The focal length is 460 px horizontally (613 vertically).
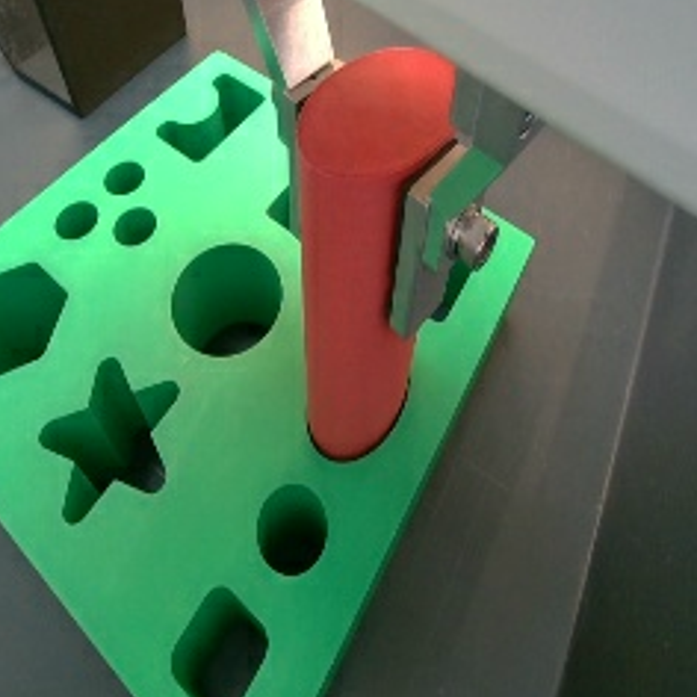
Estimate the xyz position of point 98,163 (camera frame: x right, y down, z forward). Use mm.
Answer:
(-143, -80, 260)

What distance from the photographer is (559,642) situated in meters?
0.21

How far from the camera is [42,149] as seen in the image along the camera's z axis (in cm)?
33.5

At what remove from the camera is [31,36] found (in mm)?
376

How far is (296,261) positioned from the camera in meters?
0.23

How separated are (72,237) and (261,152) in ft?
0.37

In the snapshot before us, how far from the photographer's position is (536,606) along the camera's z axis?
0.22m

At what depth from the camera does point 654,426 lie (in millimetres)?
238

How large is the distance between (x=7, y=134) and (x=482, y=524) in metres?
0.39

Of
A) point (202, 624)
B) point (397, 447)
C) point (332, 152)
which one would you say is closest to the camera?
point (332, 152)

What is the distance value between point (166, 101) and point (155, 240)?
9.2cm

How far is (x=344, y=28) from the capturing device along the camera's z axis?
1.405ft

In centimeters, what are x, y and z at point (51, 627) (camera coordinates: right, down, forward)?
(-13.2, 9.3, 19.9)

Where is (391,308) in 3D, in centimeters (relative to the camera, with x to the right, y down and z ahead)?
(1.3, -0.9, 14.2)

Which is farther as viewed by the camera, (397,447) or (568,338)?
(568,338)

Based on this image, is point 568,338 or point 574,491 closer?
point 574,491

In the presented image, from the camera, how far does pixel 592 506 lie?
0.785 ft

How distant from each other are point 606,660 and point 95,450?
0.23m

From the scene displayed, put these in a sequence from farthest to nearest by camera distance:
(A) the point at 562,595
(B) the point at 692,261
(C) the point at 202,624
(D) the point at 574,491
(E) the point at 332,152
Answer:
(B) the point at 692,261
(D) the point at 574,491
(A) the point at 562,595
(C) the point at 202,624
(E) the point at 332,152

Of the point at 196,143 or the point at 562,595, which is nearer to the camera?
the point at 562,595

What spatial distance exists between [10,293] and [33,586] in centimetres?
10.9

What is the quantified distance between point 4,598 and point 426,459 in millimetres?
195

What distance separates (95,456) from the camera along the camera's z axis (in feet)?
0.69
